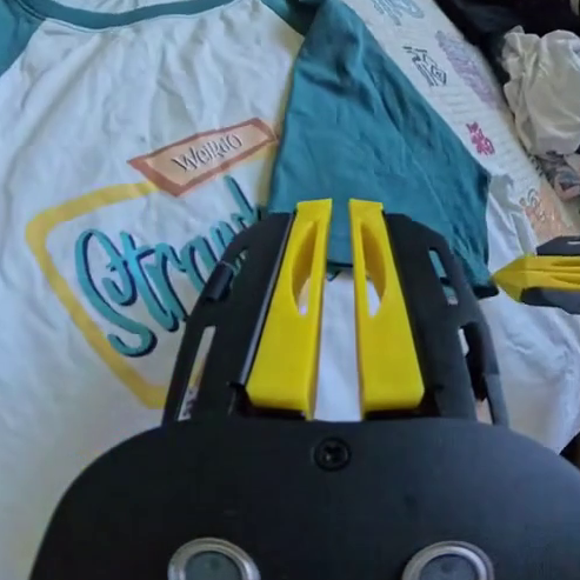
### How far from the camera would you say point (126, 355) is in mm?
Depth: 151 millimetres.

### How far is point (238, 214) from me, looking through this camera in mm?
Roughly 183 millimetres from the viewpoint.

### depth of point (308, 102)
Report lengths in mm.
I'd estimate 211 millimetres.

